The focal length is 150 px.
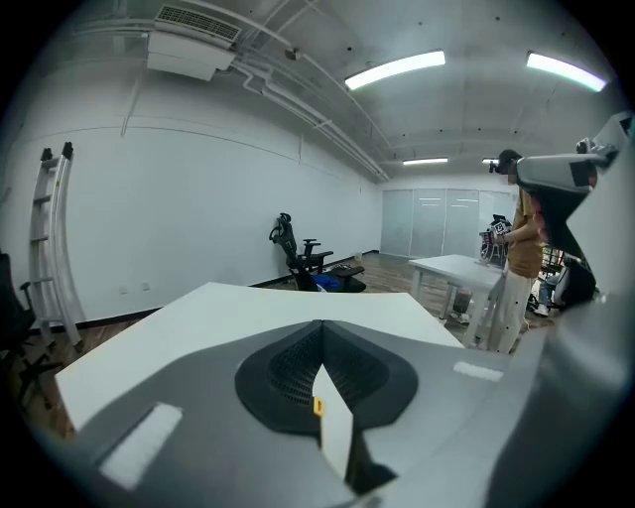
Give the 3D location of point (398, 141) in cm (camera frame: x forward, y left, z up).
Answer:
(531.3, -303.9, 484.9)

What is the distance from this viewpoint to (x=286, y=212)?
3.43m

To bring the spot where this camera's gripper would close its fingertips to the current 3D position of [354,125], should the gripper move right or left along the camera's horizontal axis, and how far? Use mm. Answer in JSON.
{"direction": "right", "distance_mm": 898}

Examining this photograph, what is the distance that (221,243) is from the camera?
241.7 centimetres

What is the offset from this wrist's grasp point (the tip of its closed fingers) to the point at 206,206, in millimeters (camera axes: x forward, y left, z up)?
(2032, 2066, 860)

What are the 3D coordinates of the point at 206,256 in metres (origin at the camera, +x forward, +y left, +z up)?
(2.237, 2.090, -0.043)

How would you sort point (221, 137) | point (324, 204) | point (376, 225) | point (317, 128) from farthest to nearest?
point (376, 225) > point (324, 204) > point (317, 128) > point (221, 137)

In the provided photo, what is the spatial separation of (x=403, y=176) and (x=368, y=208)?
267.8 centimetres

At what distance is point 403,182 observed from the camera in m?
6.76

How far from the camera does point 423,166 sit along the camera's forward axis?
602.9 cm

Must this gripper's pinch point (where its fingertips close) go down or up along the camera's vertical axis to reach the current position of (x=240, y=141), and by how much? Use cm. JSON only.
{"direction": "up", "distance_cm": 226.5}

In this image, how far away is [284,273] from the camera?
3.57 m

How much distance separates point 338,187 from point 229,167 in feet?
11.24

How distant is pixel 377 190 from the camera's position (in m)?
7.33

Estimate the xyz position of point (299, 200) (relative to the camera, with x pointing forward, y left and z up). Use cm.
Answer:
(368.1, 71.3, 134.3)

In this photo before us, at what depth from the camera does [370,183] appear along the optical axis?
6693mm

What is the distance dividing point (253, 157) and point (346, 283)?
302.5 cm

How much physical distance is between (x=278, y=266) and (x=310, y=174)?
2593mm

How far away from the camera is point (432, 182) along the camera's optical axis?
5849 millimetres

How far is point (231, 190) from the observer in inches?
95.43

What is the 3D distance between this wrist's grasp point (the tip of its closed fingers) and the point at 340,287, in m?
1.72

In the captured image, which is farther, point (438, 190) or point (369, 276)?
point (438, 190)

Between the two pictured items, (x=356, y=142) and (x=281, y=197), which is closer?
(x=281, y=197)

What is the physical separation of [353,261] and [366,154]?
3853 millimetres

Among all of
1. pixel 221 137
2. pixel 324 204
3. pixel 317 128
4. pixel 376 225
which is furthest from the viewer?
pixel 376 225

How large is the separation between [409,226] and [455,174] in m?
3.31

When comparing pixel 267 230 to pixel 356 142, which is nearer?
pixel 267 230
